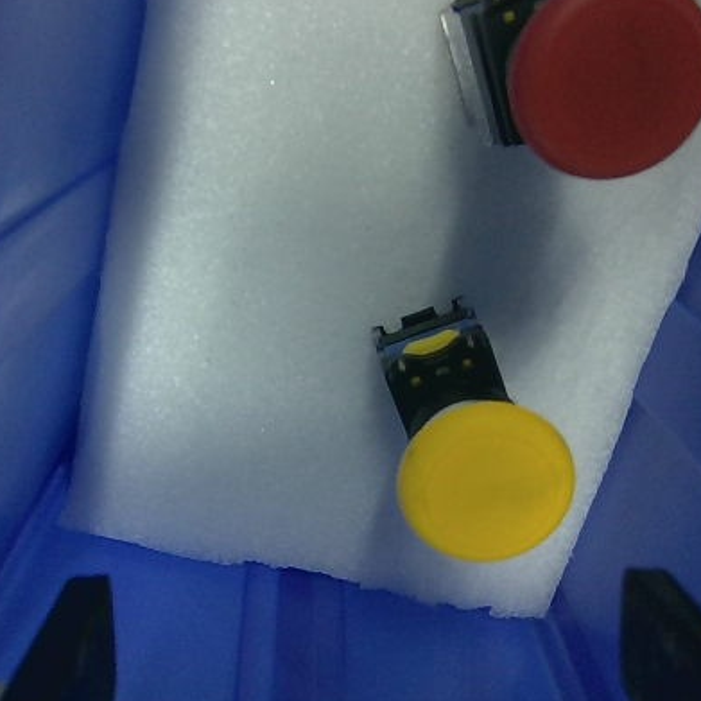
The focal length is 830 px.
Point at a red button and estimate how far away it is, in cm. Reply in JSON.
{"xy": [615, 58], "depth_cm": 15.1}
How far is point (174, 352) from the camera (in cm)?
25.0
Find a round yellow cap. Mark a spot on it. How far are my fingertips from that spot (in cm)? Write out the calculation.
Where the fingertips would meet: at (359, 591), depth ≈ 16.0 cm
Round yellow cap: at (488, 477), depth ≈ 17.7 cm
Ahead = object depth - fingertip depth = 17.7 - 16.0 = 1.7 cm
Right of the fingertips ≈ 2.9 cm
Down from the fingertips ≈ -1.8 cm
Total distance = √(ahead² + right² + down²) = √(1.7² + 2.9² + (-1.8)²) = 3.8 cm
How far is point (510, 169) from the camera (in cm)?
23.4
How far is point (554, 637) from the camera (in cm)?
27.2
